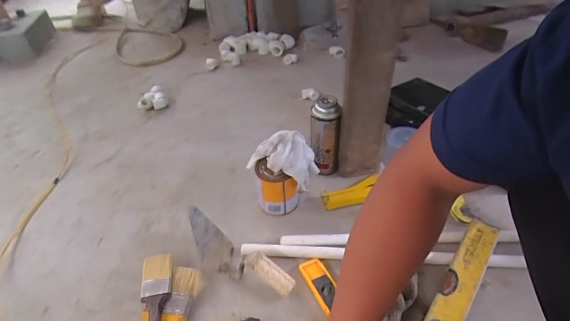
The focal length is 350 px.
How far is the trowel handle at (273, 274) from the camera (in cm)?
57.9
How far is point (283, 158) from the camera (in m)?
0.651
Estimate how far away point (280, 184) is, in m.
0.677
